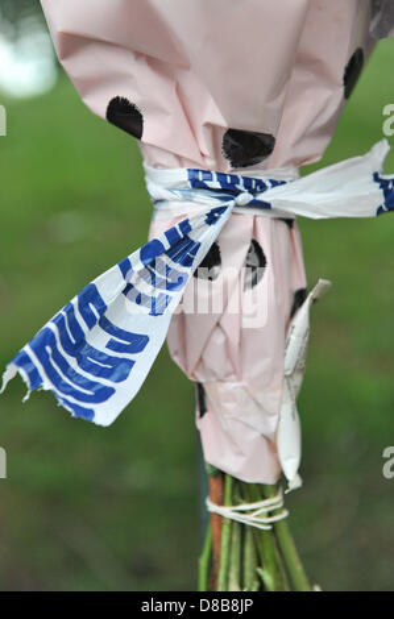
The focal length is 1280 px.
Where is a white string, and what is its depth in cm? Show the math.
Pixel: (252, 511)
Edges: (208, 510), (287, 512)
Apparent size = √((287 - 208)² + (512 - 510)²) = 79 px
Real size ≈ 5.1 cm
Depth = focal length × real size / apparent size = 1280 × 5.1 / 79 = 82.6 cm
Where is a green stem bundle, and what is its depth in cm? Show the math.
Pixel: (252, 549)
Edges: (223, 474), (268, 590)
Apparent size = √((268 - 223)² + (590 - 474)²) = 124 px
Real size ≈ 8.2 cm
Depth = focal length × real size / apparent size = 1280 × 8.2 / 124 = 84.6 cm
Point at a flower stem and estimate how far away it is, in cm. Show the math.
Pixel: (225, 539)
Edges: (223, 590), (228, 476)
Apparent size = √((228 - 223)² + (590 - 476)²) = 114 px
Real size ≈ 7.5 cm
Depth = focal length × real size / apparent size = 1280 × 7.5 / 114 = 84.2 cm
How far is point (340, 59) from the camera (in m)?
0.79
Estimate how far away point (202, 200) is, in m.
0.79
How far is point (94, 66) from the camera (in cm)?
77.2
